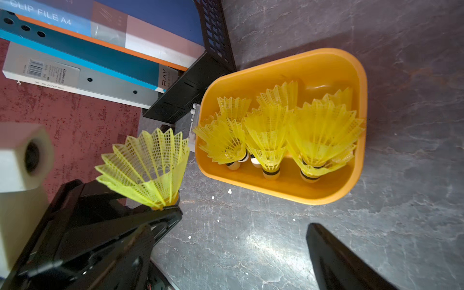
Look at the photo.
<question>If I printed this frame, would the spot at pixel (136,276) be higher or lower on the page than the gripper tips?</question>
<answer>lower</answer>
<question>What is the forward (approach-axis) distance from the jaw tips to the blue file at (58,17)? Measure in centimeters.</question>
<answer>19.8cm</answer>
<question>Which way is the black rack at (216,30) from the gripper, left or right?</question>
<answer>left</answer>
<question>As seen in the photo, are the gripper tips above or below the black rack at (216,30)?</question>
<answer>below</answer>
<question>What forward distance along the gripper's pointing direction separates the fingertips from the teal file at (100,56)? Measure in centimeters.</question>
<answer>26.1cm</answer>
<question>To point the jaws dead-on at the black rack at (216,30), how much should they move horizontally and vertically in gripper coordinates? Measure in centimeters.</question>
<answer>left by 3.1cm / up by 13.2cm</answer>
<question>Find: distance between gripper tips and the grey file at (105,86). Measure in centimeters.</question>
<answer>42.2cm</answer>
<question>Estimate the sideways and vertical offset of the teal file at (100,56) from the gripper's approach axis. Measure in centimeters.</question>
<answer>left by 23.5cm / up by 8.5cm</answer>
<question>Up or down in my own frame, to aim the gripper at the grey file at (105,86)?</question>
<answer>up</answer>
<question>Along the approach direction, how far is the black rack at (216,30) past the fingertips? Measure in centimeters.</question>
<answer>34.9cm</answer>
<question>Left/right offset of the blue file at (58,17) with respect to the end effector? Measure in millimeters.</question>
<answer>left by 230mm</answer>
